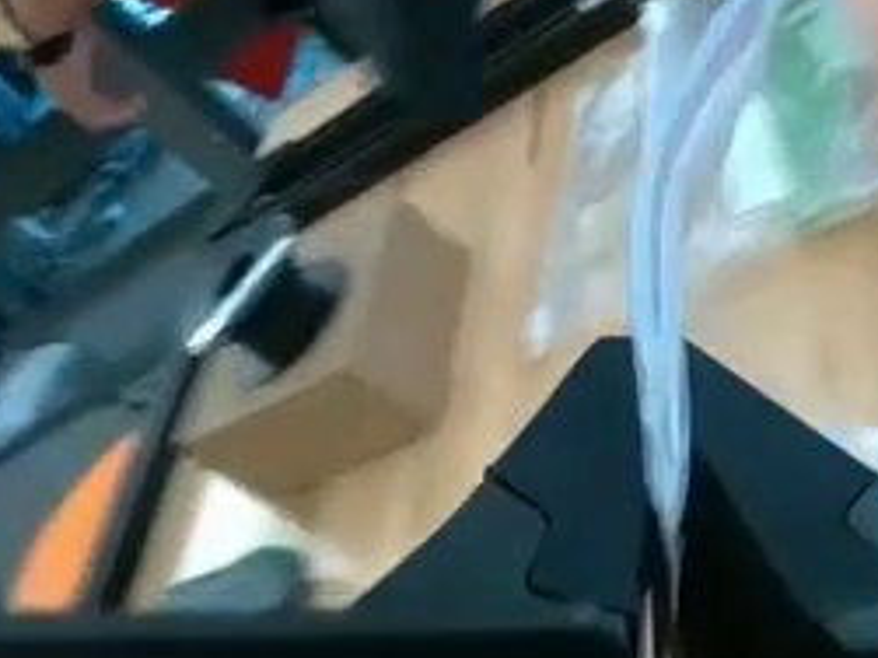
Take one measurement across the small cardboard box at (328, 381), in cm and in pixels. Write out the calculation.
True size: about 14.1 cm
Edges: (248, 486), (443, 234)
Apparent size = sqrt((443 - 248)^2 + (486 - 234)^2) = 319 px
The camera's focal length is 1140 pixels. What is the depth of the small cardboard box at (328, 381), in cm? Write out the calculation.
Depth = focal length * true size / apparent size = 1140 * 14.1 / 319 = 50.4 cm
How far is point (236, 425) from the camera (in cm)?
47.7
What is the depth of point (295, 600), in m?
0.441
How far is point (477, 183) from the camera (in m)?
0.587
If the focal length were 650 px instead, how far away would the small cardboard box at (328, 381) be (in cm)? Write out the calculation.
Depth = focal length * true size / apparent size = 650 * 14.1 / 319 = 28.7 cm
